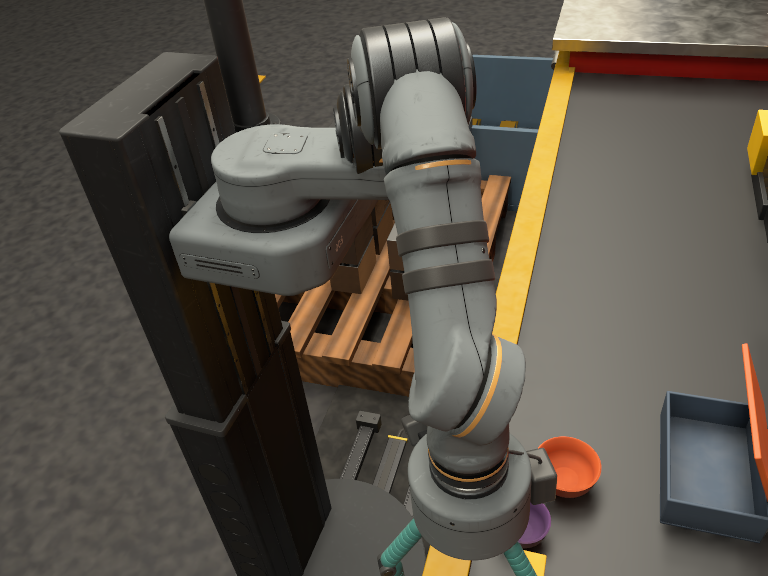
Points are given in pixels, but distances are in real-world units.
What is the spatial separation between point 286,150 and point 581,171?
103.0cm

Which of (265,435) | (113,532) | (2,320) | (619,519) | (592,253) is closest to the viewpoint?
(619,519)

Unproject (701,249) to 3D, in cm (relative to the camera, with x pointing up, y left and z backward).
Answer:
(7.9, -65.1, -143.9)

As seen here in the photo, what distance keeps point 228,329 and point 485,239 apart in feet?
2.218

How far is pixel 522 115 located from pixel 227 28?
266.8cm

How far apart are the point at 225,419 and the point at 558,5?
4.417 meters

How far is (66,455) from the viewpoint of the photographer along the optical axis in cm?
220.0

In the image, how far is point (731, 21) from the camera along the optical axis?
6.592 ft

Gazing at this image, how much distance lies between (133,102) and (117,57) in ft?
14.038

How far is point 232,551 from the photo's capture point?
4.666 feet

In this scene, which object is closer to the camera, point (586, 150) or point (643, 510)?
point (643, 510)

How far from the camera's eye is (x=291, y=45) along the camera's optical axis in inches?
180.37

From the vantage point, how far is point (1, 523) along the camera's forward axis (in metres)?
2.033

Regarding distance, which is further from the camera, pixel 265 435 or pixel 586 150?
pixel 586 150

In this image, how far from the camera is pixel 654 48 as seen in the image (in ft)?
6.416

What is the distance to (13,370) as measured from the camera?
8.221ft

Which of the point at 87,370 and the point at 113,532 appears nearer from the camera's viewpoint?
the point at 113,532

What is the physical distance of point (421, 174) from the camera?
48.3 cm

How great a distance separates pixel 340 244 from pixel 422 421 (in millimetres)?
463

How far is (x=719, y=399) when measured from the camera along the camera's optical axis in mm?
1076

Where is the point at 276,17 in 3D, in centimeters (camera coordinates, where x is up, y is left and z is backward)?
(192.4, 76.5, -499.6)

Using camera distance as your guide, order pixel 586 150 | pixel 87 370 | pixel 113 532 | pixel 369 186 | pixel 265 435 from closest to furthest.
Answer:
pixel 369 186 < pixel 265 435 < pixel 586 150 < pixel 113 532 < pixel 87 370

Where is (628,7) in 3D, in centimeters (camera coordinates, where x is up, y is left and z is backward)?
(85.9, -74.9, -215.1)
